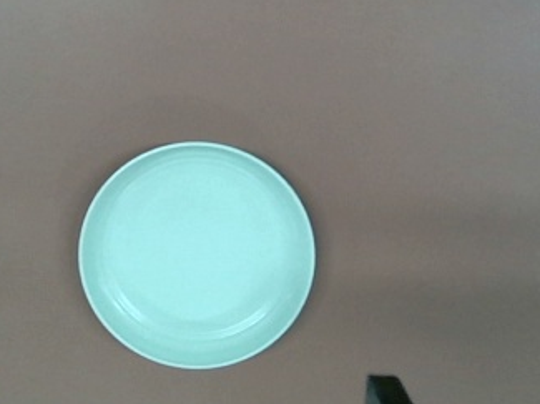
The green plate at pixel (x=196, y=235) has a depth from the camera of 55.8 centimeters.
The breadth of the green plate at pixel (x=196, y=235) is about 19.9 centimeters.
